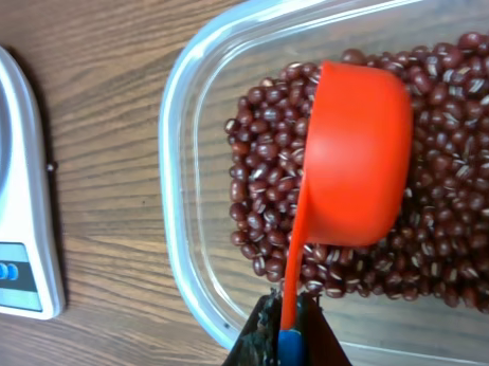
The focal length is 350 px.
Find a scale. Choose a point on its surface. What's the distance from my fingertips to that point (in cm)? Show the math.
Where the fingertips would meet: at (296, 315), depth ≈ 9.5 cm
Scale: at (11, 280), depth ≈ 26.3 cm
Ahead = object depth − fingertip depth = 26.3 − 9.5 = 16.8 cm
Right of the fingertips ≈ -22.1 cm
Down from the fingertips ≈ 3.6 cm
Straight-line distance = √(ahead² + right² + down²) = √(16.8² + (-22.1)² + 3.6²) = 28.0 cm
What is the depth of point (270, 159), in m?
0.13
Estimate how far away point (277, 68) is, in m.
0.18
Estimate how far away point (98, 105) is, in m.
0.24
